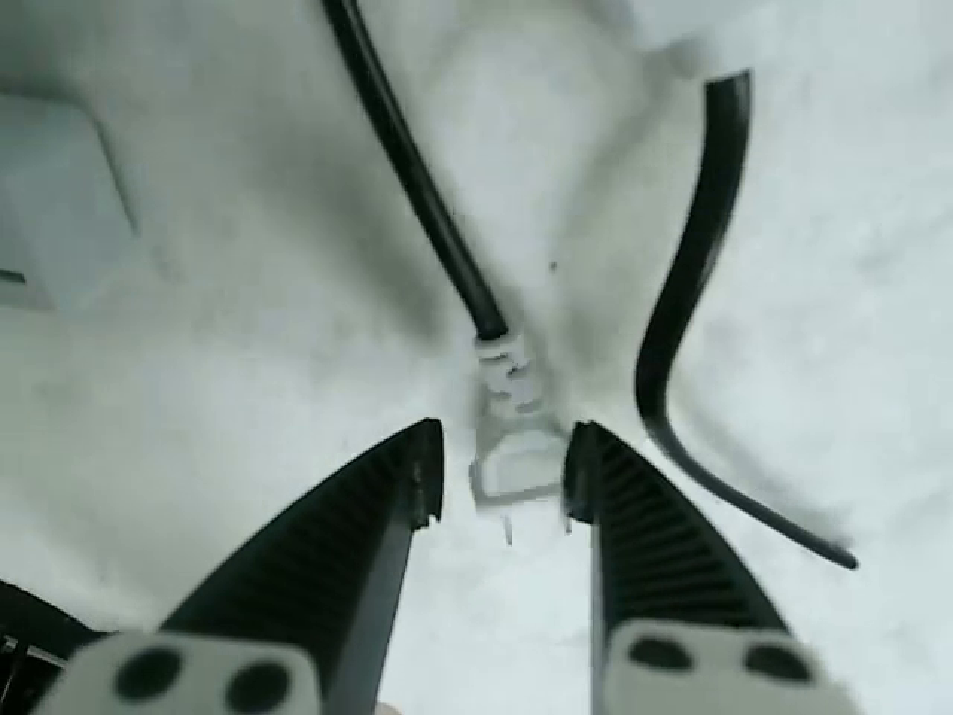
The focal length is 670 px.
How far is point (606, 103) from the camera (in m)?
0.091
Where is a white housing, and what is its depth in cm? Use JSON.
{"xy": [52, 209], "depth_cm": 10.0}
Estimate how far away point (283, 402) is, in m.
0.144
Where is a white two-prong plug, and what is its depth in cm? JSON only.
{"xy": [517, 449], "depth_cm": 12.8}
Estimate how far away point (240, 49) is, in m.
0.094
